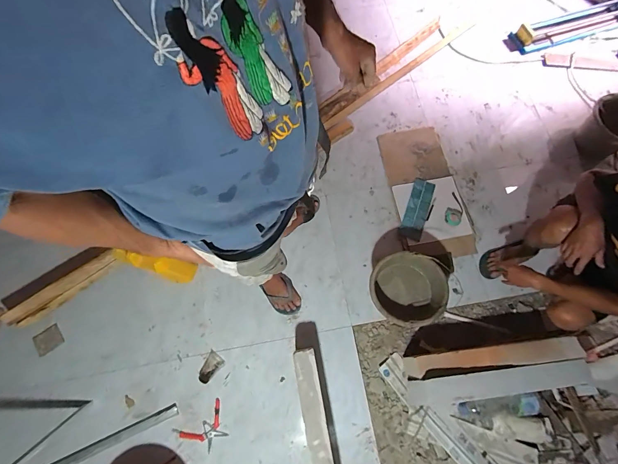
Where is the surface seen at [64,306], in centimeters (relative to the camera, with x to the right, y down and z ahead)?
(-104.7, 31.9, 139.5)

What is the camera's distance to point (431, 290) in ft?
4.186

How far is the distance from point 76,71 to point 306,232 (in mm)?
1283

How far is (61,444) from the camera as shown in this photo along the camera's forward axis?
1.158 metres

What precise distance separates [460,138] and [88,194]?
1704 mm

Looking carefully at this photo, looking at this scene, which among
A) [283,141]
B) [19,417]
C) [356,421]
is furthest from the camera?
[19,417]

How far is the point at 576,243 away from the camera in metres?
0.921

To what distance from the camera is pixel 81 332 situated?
4.489ft

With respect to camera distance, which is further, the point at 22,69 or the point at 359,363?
the point at 359,363

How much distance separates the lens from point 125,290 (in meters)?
1.422

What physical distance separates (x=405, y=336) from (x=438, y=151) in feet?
3.064

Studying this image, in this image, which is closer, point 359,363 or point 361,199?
point 359,363

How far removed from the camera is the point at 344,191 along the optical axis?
1.501 meters

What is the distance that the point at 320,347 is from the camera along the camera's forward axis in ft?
4.276

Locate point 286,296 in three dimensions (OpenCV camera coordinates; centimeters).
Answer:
(-8.9, 26.9, 132.9)

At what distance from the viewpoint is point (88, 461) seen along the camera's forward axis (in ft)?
4.157

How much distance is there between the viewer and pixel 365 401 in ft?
4.167

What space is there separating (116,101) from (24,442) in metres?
1.806

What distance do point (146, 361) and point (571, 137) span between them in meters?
2.318

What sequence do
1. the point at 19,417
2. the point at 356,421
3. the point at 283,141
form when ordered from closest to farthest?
the point at 283,141 → the point at 356,421 → the point at 19,417

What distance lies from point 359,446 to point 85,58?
1.426 meters

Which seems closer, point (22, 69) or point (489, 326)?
point (22, 69)

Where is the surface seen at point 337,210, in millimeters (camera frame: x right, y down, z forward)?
(136, -100, 1465)
